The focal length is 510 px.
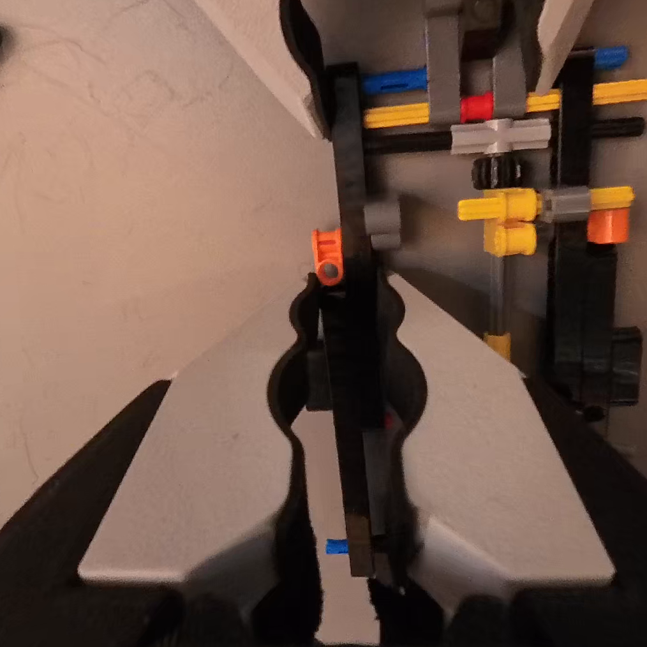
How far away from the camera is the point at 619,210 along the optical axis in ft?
0.394

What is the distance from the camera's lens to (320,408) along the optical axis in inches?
6.20

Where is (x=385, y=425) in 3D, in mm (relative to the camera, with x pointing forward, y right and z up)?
(155, 20, -31)

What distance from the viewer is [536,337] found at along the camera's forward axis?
0.497 feet

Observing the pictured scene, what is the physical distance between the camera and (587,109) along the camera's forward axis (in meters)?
0.122

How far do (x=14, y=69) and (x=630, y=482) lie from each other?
17.8cm

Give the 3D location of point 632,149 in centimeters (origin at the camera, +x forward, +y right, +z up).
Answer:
(13.2, 8.2, 4.6)

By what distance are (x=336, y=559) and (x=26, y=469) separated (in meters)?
0.121

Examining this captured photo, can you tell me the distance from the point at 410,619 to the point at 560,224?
137mm

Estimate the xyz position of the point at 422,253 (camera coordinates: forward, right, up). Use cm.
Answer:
(14.9, 3.0, 2.0)

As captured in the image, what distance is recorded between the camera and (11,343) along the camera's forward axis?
180mm

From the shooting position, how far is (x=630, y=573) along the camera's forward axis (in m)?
0.060

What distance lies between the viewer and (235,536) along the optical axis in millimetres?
67

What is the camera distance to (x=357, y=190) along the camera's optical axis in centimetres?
13.6

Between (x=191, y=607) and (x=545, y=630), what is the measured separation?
0.132 feet

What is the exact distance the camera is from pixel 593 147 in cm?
13.3
